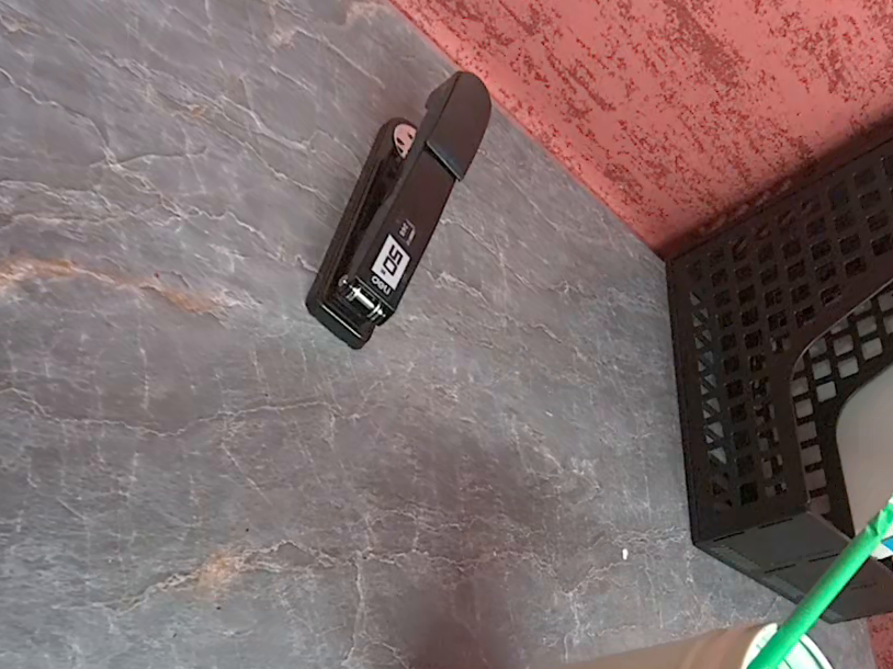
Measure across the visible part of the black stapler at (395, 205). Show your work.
Actual span ≈ 14.7 cm
Edges: (331, 332), (463, 71)
Span in the image = √((463 − 331)² + (332 − 71)²) = 292 px
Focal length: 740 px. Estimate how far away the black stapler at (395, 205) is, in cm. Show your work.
Distance from the camera = focal length × actual span / span in the image = 740 × 14.7 / 292 = 37.3 cm
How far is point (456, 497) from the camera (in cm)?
37.0
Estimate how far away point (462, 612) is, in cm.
34.9
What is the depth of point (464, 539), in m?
0.366
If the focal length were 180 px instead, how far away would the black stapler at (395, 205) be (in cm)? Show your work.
Distance from the camera = focal length × actual span / span in the image = 180 × 14.7 / 292 = 9.1 cm
